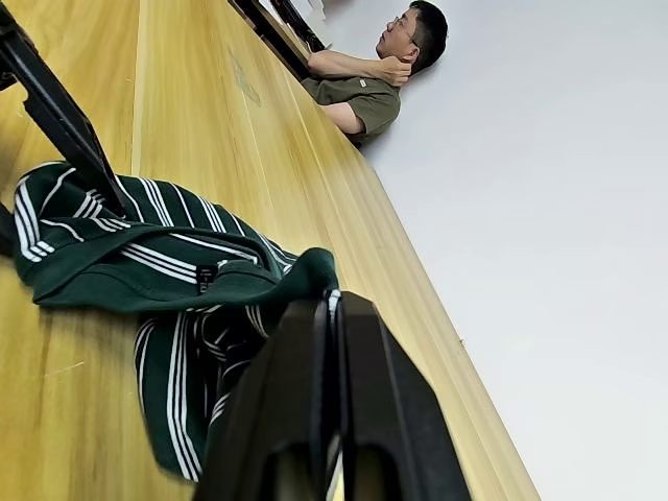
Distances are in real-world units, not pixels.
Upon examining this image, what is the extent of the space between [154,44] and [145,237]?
30.8 cm

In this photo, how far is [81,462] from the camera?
0.454ft

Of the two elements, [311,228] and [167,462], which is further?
[311,228]

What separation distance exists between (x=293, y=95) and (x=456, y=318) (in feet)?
2.14

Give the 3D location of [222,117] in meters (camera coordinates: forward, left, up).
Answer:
(0.404, 0.141, 0.196)

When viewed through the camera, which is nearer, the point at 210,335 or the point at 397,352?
the point at 397,352

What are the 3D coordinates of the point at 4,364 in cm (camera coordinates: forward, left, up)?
(13.4, 14.3, -4.0)

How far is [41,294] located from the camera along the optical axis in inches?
6.05

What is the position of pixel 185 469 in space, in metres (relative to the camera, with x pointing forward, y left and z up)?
(0.167, 0.078, -0.104)

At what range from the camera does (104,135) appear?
23.8 centimetres

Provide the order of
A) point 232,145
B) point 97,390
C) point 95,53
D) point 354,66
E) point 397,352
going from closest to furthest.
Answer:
point 397,352 < point 97,390 < point 95,53 < point 232,145 < point 354,66

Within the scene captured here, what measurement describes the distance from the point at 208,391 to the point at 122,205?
0.13 m

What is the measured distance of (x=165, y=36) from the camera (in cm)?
38.9

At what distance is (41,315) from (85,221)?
0.06 m

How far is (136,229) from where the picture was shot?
0.18 metres

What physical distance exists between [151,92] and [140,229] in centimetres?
20.9

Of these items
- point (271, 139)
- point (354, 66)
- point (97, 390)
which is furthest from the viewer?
point (354, 66)

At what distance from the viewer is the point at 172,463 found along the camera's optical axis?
0.540ft

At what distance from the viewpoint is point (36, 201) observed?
166 mm

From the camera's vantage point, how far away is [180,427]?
0.563 ft

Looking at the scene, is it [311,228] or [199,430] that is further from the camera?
[311,228]

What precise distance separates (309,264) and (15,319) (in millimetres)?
150

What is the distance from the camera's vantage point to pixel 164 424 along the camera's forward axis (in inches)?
6.62
